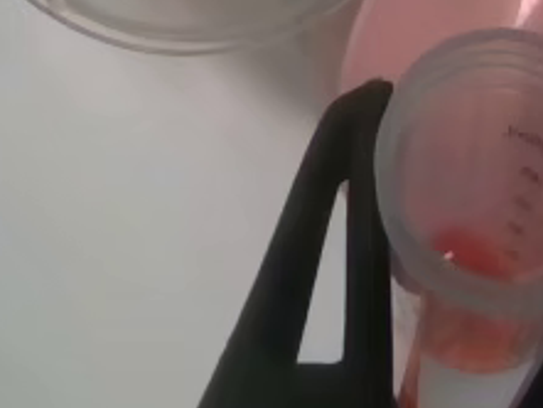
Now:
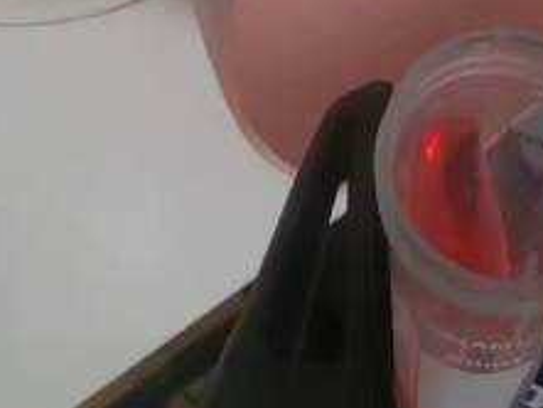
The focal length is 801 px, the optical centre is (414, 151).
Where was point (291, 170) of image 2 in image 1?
hidden
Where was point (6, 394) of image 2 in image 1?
out of view
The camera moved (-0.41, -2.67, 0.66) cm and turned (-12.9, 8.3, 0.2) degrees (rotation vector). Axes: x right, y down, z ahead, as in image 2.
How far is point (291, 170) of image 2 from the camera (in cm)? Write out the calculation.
Same point in image 1: hidden, so can't triangulate
Depth by eye ≈ 21.7 cm
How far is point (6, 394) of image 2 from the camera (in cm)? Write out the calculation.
Same point in image 1: out of view, so can't triangulate
Depth by eye ≈ 32.1 cm
